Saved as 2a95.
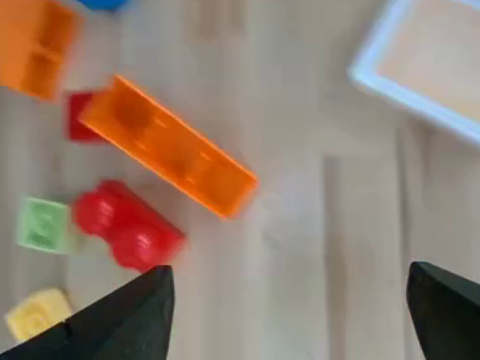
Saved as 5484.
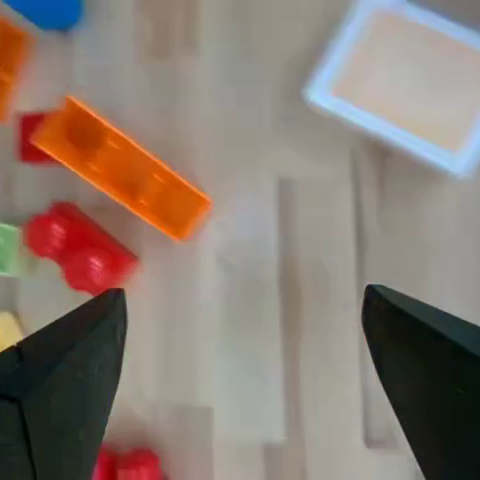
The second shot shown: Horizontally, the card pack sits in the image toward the right.
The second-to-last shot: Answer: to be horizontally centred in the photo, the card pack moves left.
